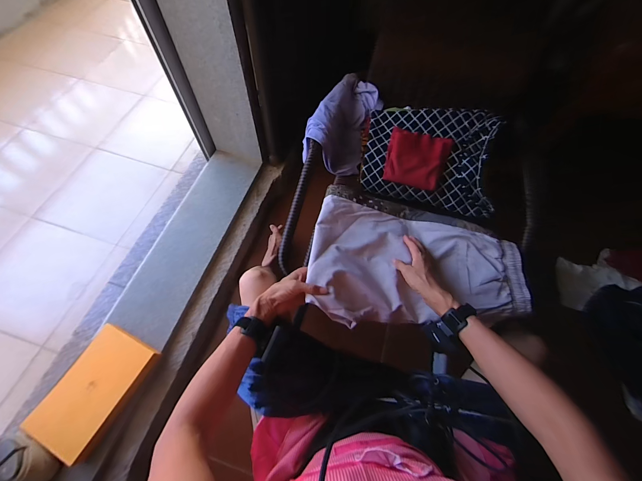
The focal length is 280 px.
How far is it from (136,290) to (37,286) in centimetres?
37.7

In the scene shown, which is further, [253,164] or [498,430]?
[253,164]

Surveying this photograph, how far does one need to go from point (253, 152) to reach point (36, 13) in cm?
184.9

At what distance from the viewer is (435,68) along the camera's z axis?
3.009 ft

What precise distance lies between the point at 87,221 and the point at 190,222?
0.410m

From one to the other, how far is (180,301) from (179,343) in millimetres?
127

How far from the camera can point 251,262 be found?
1057 millimetres

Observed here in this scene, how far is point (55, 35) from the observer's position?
1.672 meters

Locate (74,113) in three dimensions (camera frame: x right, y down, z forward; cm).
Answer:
(-152.4, -78.7, 175.3)

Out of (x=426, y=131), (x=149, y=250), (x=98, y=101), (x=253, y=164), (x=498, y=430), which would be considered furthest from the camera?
(x=98, y=101)

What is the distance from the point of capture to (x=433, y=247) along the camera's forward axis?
2.129 feet

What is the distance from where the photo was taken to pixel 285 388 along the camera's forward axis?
1.844ft

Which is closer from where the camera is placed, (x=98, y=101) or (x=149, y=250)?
(x=149, y=250)

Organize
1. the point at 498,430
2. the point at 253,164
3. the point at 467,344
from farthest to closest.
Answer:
the point at 253,164 > the point at 498,430 > the point at 467,344

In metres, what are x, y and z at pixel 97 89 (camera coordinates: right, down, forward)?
(-1.466, -0.994, 1.862)

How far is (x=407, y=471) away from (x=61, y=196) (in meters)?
1.458

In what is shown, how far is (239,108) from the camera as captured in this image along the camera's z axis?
36.97 inches

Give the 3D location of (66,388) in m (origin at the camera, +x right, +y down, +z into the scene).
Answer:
(-0.699, 0.408, 0.781)

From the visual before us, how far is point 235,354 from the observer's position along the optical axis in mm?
476

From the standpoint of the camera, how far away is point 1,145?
148.8cm

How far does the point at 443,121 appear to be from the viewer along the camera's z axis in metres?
0.728

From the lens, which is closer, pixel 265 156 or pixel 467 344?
pixel 467 344

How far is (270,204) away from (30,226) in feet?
2.917
